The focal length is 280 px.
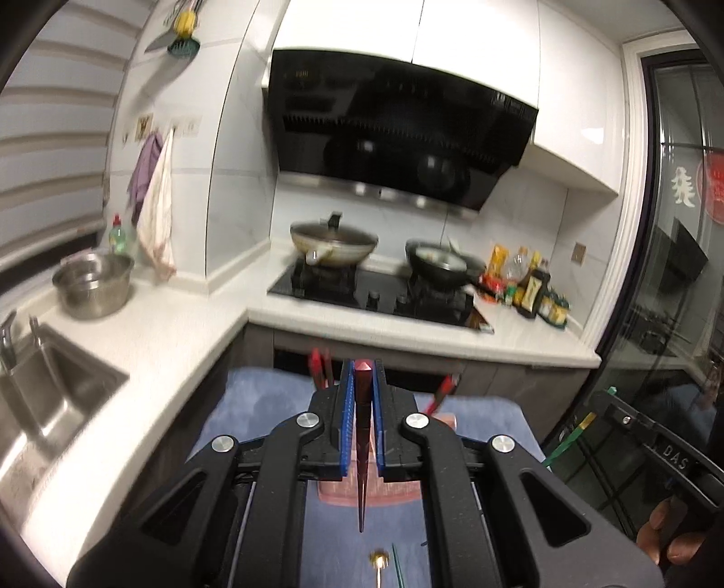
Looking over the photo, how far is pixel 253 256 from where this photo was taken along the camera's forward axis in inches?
41.15

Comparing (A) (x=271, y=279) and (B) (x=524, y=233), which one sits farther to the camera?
(B) (x=524, y=233)

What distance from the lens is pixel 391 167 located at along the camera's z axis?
40.00 inches

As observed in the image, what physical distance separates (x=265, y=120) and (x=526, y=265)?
51.00 inches

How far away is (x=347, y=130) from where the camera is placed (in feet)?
2.945

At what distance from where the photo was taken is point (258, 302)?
76.7cm

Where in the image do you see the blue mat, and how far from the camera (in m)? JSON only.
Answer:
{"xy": [254, 407], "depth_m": 0.481}

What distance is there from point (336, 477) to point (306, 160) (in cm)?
114.8

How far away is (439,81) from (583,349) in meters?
1.143

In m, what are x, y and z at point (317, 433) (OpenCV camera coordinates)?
(-0.014, 0.042, 0.075)

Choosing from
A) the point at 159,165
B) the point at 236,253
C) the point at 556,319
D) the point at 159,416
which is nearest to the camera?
the point at 159,416

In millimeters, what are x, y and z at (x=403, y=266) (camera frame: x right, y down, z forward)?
(188, -128, 1280)

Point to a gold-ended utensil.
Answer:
(379,561)

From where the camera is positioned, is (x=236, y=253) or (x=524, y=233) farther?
(x=524, y=233)

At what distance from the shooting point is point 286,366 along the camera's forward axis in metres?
0.823

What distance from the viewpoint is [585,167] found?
0.717m

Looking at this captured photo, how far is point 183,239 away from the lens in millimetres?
667

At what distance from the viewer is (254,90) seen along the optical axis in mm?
656

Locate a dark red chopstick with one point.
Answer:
(362, 452)

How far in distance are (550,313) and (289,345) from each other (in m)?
1.123
